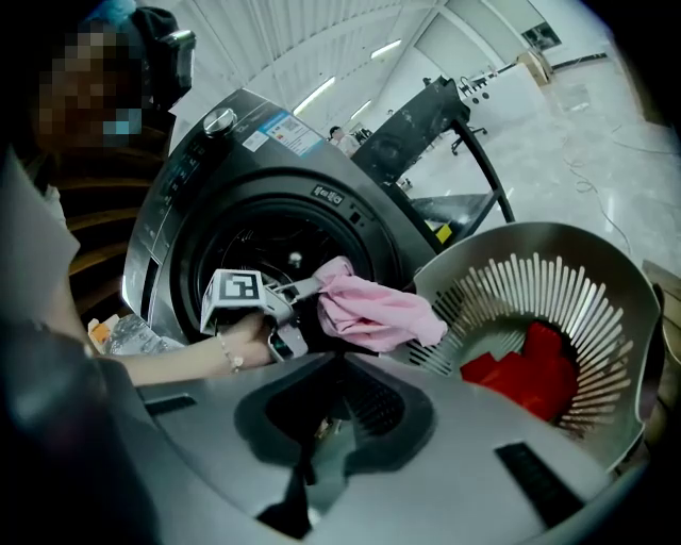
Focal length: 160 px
| farthest of the surface at column 284, row 321 and the surface at column 453, row 143 | surface at column 453, row 143 |
| the surface at column 289, row 131 depth estimate (mm) | 225 |
| camera depth of the surface at column 266, row 361 (mm) | 179 |
| the surface at column 452, row 337/the surface at column 403, row 209 farther from lens | surface at column 403, row 209 |
| the surface at column 394, row 200 depth estimate (mm) | 459 |
| dist the surface at column 403, row 209 to the surface at column 394, row 200 (mm) | 45 |
| dist the surface at column 453, row 143 to the surface at column 284, row 321 (mm) | 3453 |
